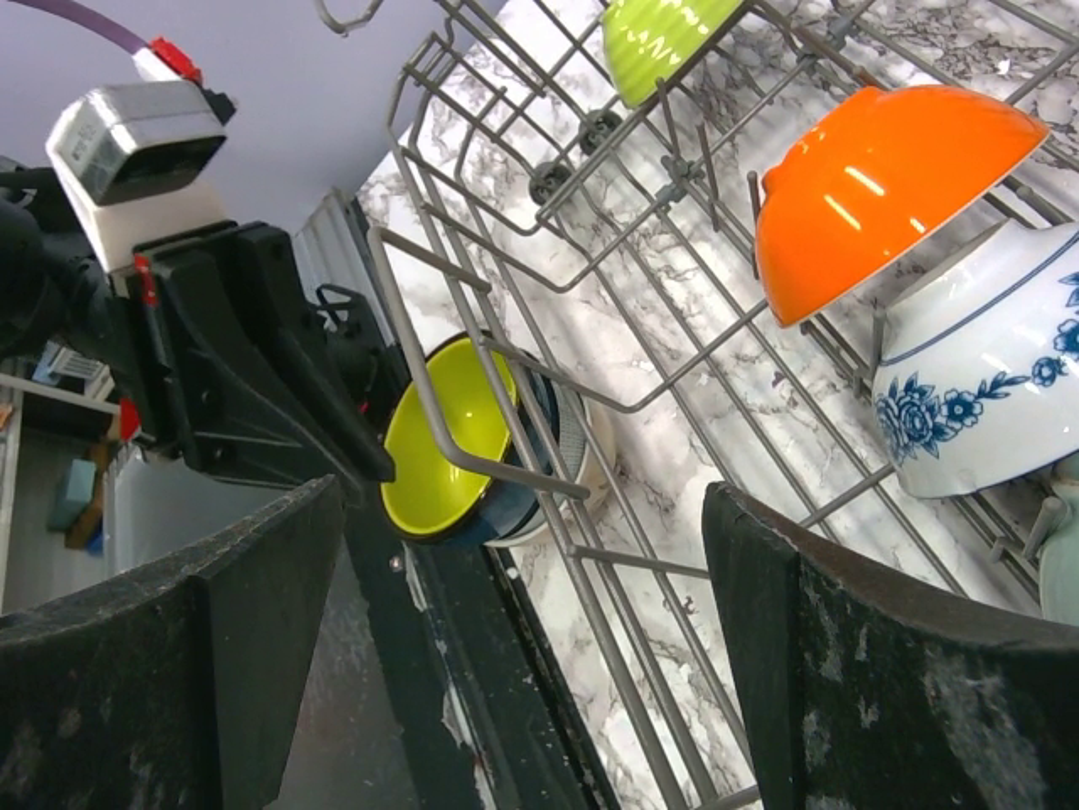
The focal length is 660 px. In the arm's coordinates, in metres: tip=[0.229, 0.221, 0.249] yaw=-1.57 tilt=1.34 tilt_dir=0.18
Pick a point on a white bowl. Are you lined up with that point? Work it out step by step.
White bowl: pixel (975, 383)
Going straight down, the gripper lands at: (826, 600)
Error right in the image ≈ 0.088 m
Error up in the image ≈ 0.042 m
Image right, in the arm's axes = (cos(yaw), sin(yaw)) = (cos(-1.57), sin(-1.57)) = (0.001, -1.000)
Image up, in the arm's axes = (-sin(yaw), cos(yaw)) = (1.000, 0.001)
Move = error right · image right + error up · image up = 0.088 · (0.001, -1.000) + 0.042 · (1.000, 0.001) = (0.042, -0.088) m
New position = tip + move = (0.229, 0.221) + (0.042, -0.088) = (0.271, 0.133) m
Length of the move = √(0.042² + (-0.088)²) = 0.098 m
Lined up (within 0.02 m)? 0.098 ≥ 0.02, so no
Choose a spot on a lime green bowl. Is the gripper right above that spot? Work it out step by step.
Lime green bowl: pixel (649, 34)
Going straight down, the gripper lands at: (826, 600)
Error right in the image ≈ -0.009 m
Error up in the image ≈ 0.288 m
Image right, in the arm's axes = (cos(yaw), sin(yaw)) = (cos(-1.57), sin(-1.57)) = (0.001, -1.000)
Image up, in the arm's axes = (-sin(yaw), cos(yaw)) = (1.000, 0.001)
Move = error right · image right + error up · image up = -0.009 · (0.001, -1.000) + 0.288 · (1.000, 0.001) = (0.288, 0.009) m
New position = tip + move = (0.229, 0.221) + (0.288, 0.009) = (0.517, 0.230) m
Length of the move = √(0.288² + 0.009²) = 0.288 m
Lined up (within 0.02 m)? 0.288 ≥ 0.02, so no
